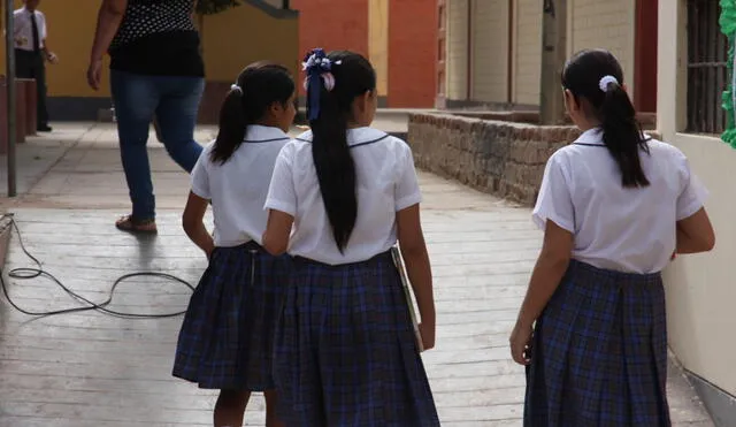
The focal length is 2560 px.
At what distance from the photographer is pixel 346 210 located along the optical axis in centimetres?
709

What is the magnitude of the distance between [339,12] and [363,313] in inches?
1743

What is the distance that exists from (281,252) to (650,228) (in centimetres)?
107

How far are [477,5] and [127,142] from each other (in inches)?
1050

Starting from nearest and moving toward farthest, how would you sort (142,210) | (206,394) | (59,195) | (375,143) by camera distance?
(375,143), (206,394), (142,210), (59,195)

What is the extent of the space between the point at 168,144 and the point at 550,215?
6.11m

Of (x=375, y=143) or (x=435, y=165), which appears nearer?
(x=375, y=143)

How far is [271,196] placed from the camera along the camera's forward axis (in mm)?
7223

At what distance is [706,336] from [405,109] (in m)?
39.5

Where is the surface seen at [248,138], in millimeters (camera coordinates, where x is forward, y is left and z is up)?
(8505, 395, 248)

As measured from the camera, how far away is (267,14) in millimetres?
34462

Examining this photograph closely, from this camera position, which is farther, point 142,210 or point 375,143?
point 142,210

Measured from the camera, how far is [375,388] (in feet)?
23.6

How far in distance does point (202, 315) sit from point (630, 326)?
1947 millimetres

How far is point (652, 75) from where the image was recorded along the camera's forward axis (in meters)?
26.1

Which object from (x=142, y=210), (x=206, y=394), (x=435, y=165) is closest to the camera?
(x=206, y=394)

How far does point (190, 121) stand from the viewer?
12.8 m

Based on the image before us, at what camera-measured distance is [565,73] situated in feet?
23.1

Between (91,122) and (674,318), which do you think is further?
(91,122)

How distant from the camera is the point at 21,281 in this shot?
1214 cm

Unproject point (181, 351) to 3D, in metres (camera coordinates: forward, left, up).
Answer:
(8.44, 0.62, -0.45)

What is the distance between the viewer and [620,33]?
88.9ft

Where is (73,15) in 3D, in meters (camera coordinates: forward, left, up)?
(34.77, 4.00, 2.68)
